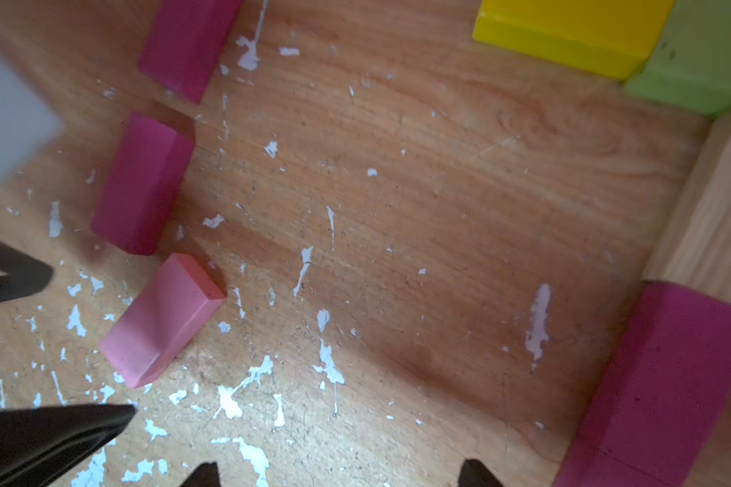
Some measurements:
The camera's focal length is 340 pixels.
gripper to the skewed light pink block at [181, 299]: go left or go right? left
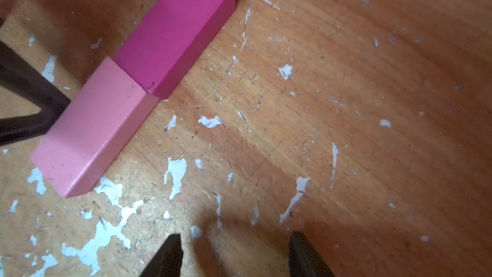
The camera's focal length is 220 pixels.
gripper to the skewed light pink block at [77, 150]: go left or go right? left
